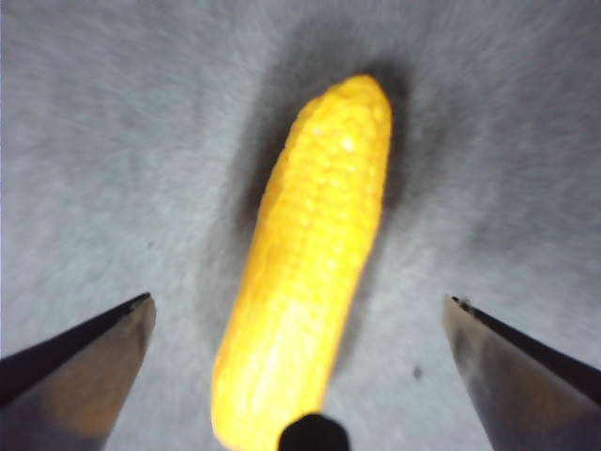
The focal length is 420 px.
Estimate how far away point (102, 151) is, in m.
0.167
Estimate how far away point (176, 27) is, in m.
0.153
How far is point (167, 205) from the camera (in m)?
0.170
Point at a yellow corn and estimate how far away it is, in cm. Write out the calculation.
Pixel: (320, 209)
Opposite edges: (250, 248), (358, 279)
Apparent size = √((358 - 250)² + (279 - 248)²) = 112 px
Physical size ≈ 3.7 cm
Depth = focal length · physical size / apparent size = 420 · 3.7 / 112 = 13.9 cm
